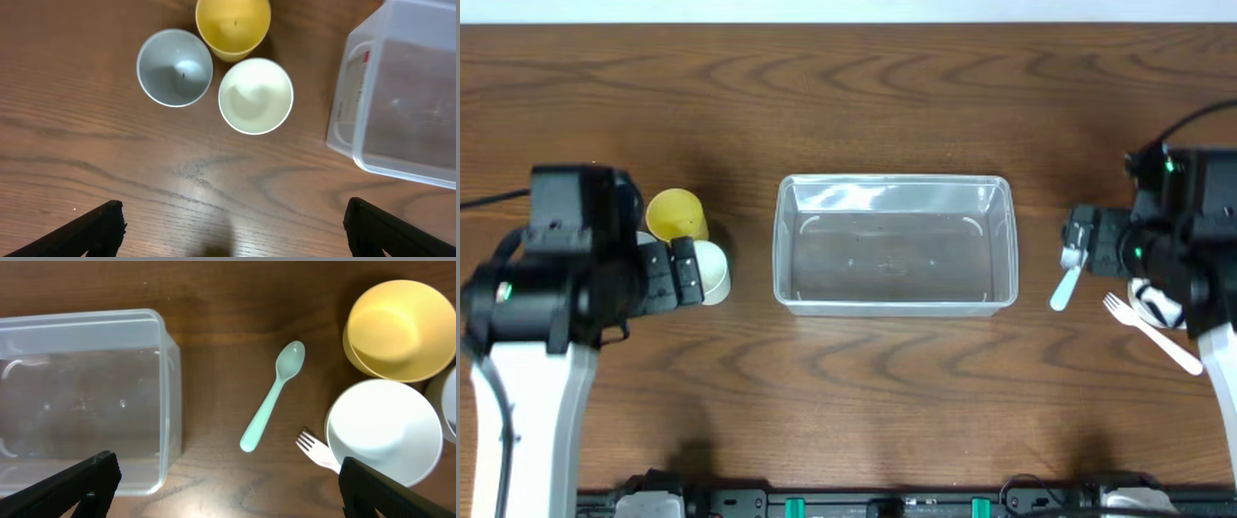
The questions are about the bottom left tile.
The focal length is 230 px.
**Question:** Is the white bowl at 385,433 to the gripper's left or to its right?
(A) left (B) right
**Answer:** B

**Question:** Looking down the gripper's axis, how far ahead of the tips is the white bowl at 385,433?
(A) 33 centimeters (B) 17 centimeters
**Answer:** B

